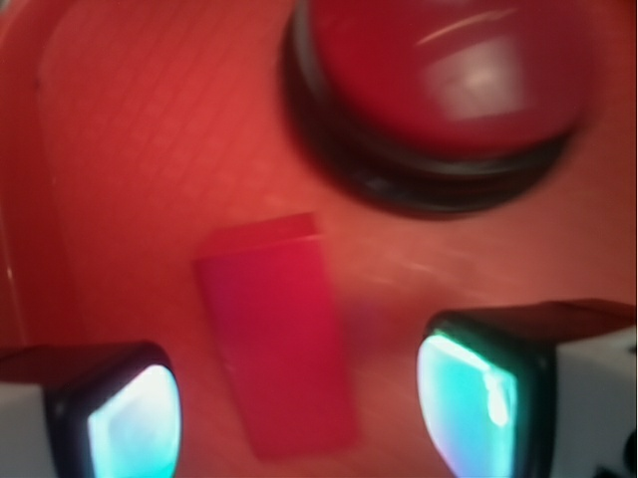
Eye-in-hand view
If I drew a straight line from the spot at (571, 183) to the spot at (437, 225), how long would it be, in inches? It comes to 2.0 in.
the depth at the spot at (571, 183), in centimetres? Roughly 10.7 cm from the viewpoint.
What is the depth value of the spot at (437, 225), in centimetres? Around 10.6 cm.
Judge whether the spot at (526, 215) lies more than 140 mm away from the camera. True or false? false
